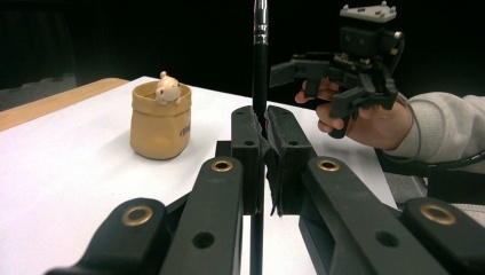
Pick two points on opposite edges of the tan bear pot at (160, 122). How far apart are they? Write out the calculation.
True size ≈ 7.0 cm
Edge pixels: (132, 119), (190, 122)
Size in the image = sqrt((190 - 132)^2 + (122 - 119)^2) = 58 px
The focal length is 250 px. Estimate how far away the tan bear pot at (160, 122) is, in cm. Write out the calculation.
Depth = focal length * true size / size in the image = 250 * 7.0 / 58 = 30.2 cm
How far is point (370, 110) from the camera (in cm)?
27.7
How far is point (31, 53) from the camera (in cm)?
208.9
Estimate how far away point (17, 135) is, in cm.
32.5
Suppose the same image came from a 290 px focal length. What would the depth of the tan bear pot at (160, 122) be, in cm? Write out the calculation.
Depth = focal length * true size / size in the image = 290 * 7.0 / 58 = 35.0 cm
